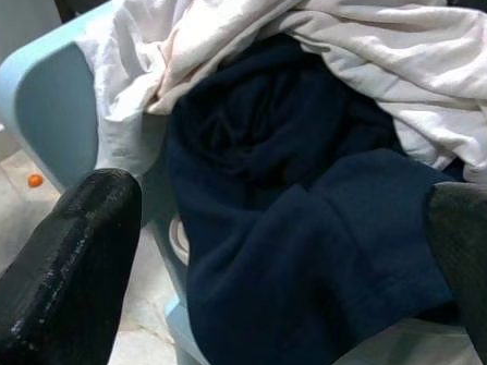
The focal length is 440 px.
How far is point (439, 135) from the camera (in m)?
0.201
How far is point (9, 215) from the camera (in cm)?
102.0
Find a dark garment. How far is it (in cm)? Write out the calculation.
Pixel: (301, 194)
Edges: (206, 80), (371, 335)
Span in pixels = √((371 − 206)² + (335 − 80)²) = 304 px
Actual span ≈ 15.8 cm
Depth = focal length × actual span ÷ span in pixels = 440 × 15.8 ÷ 304 = 22.9 cm
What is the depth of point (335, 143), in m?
0.236
